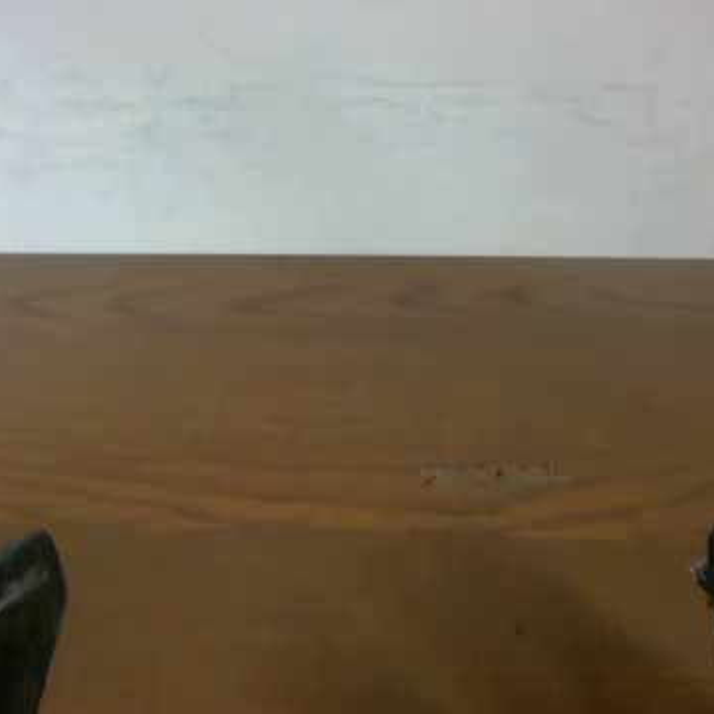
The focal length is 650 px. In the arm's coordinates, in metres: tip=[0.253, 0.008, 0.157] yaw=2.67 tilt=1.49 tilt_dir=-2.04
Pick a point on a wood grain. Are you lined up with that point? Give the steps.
Wood grain: pixel (195, 409)
Where the gripper would land if it went straight down: below the picture
Offset right in the picture ≈ -0.113 m
Offset up in the picture ≈ 0.272 m
Picture right, in the arm's axes = (cos(yaw), sin(yaw)) = (cos(2.67), sin(2.67)) = (-0.891, 0.454)
Picture up, in the arm's axes = (-sin(yaw), cos(yaw)) = (-0.454, -0.891)
Move = offset right × picture right + offset up × picture up = -0.113 × (-0.891, 0.454) + 0.272 × (-0.454, -0.891) = (-0.023, -0.294) m
Goal = tip + move = (0.253, 0.008) + (-0.023, -0.294) = (0.230, -0.286) m
Distance to move = √((-0.023)² + (-0.294)²) = 0.295 m
Lined up (within 0.02 m)? 0.295 ≥ 0.02, so no
